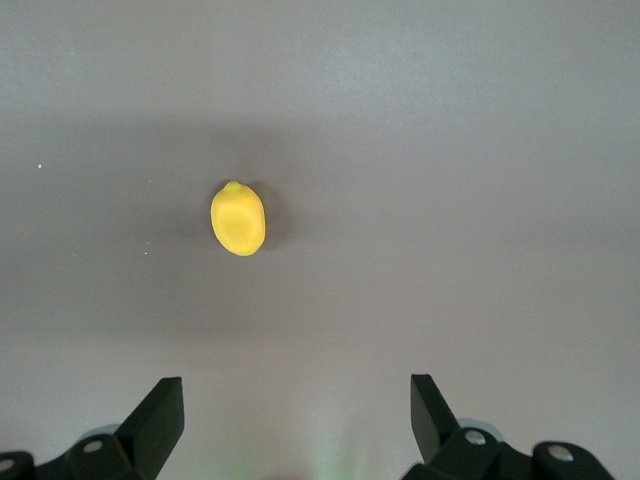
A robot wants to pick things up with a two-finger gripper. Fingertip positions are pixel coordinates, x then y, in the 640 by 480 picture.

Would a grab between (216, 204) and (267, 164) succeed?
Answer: No

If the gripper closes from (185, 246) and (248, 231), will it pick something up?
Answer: No

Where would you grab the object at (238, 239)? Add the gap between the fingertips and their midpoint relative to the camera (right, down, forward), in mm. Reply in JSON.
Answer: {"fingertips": [[209, 222], [273, 211]], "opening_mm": 81, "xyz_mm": [-99, -30, 472]}

